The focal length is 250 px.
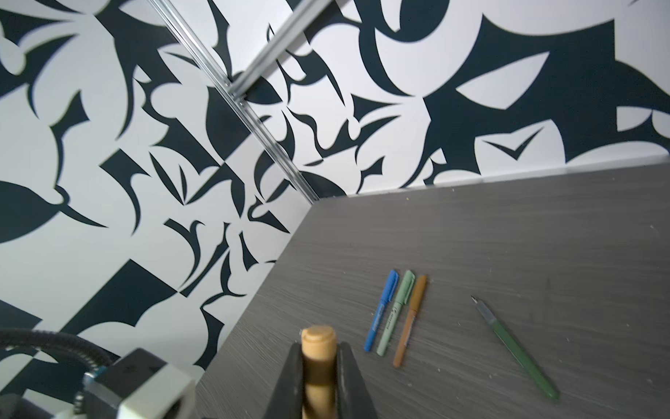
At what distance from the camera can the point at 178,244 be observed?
613 millimetres

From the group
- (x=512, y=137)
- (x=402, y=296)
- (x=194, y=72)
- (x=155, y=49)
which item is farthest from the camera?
(x=194, y=72)

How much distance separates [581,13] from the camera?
322 mm

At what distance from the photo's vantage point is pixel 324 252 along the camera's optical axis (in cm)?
62.8

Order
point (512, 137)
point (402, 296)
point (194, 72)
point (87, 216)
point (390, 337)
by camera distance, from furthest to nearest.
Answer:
point (194, 72) → point (87, 216) → point (512, 137) → point (402, 296) → point (390, 337)

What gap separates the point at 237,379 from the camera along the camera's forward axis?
49.9cm

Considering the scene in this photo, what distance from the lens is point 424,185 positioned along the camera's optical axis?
602 mm

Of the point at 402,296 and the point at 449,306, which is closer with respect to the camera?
the point at 449,306

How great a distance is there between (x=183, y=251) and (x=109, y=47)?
47.4cm

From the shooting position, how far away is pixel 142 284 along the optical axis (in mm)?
556

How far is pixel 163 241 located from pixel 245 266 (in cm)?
23.1

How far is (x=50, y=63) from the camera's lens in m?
0.466

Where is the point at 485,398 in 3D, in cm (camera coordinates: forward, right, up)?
(27.8, 16.6, -19.7)

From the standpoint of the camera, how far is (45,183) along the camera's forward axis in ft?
1.484

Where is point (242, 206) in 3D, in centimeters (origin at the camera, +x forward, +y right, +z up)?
(73.6, -28.7, 0.6)

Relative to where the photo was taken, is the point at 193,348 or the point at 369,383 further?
the point at 193,348

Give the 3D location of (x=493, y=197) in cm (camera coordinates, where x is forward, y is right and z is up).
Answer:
(45.4, 28.0, 1.9)

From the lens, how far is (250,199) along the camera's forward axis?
2.473 feet

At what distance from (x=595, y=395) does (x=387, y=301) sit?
0.238 meters

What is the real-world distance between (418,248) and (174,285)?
0.596 m

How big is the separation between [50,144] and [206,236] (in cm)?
35.3

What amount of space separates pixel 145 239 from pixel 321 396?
0.664 m

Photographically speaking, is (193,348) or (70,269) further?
(193,348)
